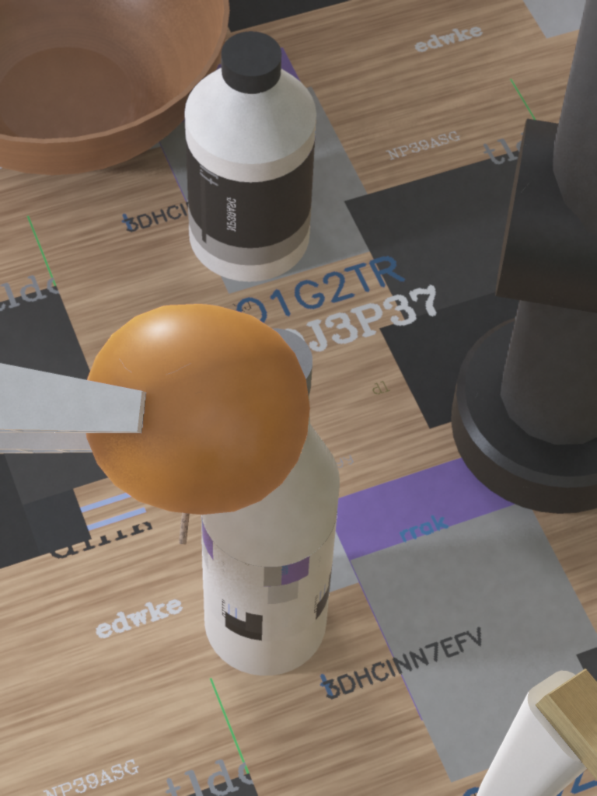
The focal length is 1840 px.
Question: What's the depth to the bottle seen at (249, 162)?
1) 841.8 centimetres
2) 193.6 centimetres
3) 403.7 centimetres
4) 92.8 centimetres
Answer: 4

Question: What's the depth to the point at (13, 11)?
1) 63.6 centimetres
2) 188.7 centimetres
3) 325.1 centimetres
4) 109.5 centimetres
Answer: 4

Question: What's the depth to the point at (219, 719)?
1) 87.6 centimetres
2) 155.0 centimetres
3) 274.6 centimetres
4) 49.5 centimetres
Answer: 1

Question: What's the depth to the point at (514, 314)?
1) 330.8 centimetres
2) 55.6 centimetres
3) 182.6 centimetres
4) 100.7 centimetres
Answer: 4

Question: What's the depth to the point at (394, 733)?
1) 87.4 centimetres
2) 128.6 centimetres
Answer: 1

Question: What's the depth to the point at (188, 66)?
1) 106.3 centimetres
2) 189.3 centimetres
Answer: 1

